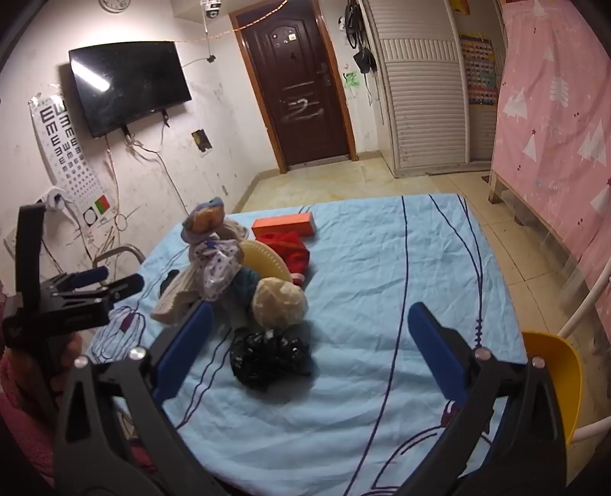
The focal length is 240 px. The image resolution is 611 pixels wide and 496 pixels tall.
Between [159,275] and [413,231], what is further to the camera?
[159,275]

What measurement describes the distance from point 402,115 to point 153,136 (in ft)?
5.928

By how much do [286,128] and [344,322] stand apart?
8.320 ft

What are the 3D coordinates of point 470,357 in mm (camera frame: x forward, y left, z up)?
(61, -57, -42)

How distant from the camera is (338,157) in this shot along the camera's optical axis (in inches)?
99.53

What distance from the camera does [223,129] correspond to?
1985 millimetres

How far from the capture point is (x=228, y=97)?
208.9 centimetres

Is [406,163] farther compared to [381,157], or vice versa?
[381,157]

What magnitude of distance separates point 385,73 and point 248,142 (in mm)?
1661

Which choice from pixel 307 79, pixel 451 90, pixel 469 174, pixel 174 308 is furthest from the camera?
pixel 307 79

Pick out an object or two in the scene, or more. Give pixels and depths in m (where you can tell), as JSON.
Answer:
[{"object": "yellow chair", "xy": [558, 384]}, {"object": "black bag", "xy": [271, 359], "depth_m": 0.165}, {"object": "orange box", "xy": [285, 227]}, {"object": "red cloth", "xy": [288, 250], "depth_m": 0.279}, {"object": "cream ball", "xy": [279, 303], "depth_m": 0.197}, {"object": "yellow basket", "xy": [265, 261], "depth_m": 0.226}]

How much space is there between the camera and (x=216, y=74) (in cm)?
183.5

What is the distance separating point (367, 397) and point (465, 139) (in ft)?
7.294

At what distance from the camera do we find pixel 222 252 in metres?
0.221

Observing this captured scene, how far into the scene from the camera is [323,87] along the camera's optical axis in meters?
2.065

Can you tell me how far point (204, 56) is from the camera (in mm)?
1568

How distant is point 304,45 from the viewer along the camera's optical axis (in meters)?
1.780

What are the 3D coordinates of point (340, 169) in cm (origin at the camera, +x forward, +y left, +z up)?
(236.6, -32.1, 74.2)
